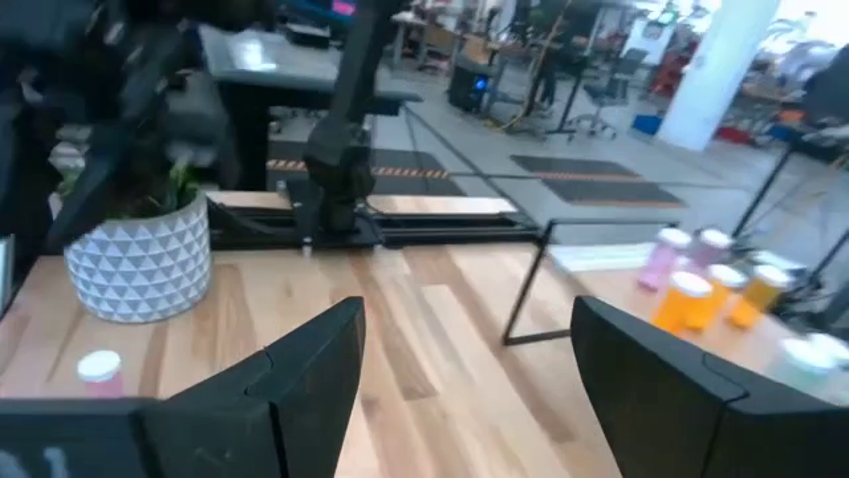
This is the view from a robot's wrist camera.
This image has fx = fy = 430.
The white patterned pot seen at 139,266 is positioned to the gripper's left.
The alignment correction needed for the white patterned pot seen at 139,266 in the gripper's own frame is 0.295 m to the left and 0.113 m down.
